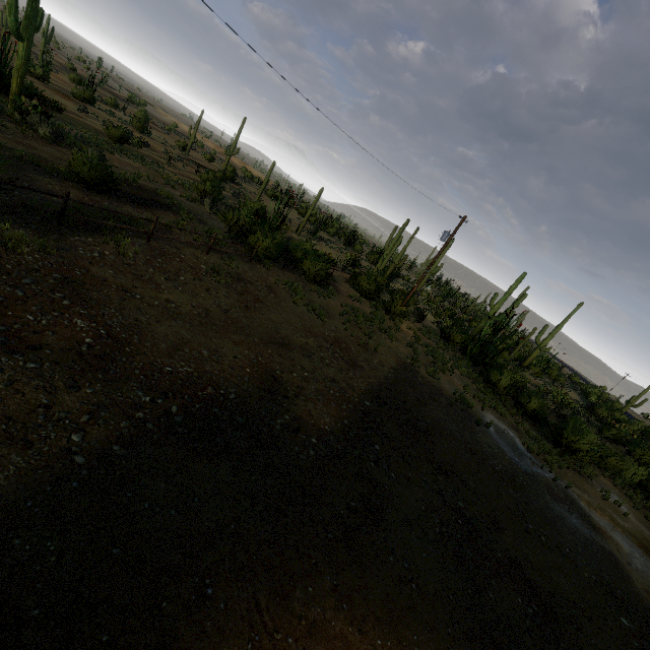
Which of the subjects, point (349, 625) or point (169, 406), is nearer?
point (349, 625)

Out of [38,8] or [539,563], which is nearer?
[539,563]

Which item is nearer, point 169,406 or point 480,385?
point 169,406

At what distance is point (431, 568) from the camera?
18.5 ft

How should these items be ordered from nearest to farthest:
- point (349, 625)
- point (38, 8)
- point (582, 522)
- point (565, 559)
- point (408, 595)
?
point (349, 625) → point (408, 595) → point (565, 559) → point (582, 522) → point (38, 8)

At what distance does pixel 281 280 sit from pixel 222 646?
13.6 metres

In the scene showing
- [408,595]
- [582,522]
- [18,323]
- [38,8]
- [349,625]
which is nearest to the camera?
[349,625]

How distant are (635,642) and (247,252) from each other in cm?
1721

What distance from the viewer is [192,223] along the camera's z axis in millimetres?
15805

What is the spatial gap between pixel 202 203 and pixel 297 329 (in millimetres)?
15719

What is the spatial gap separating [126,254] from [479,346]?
23693mm

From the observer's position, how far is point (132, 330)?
673 cm

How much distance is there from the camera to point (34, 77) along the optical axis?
1437 inches

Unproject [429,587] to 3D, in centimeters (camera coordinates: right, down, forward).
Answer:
(168, 425, 526)

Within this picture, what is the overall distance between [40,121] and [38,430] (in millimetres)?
22533

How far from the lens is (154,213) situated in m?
14.3

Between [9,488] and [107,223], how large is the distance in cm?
872

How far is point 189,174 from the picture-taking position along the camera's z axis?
35.4 metres

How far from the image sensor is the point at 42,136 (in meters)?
17.2

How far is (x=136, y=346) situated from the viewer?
6.37 metres

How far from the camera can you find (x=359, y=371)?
1184cm

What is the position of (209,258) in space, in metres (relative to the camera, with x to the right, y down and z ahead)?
(-4.65, -2.68, 13.12)

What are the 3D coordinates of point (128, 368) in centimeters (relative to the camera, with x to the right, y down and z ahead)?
(-347, 76, 573)
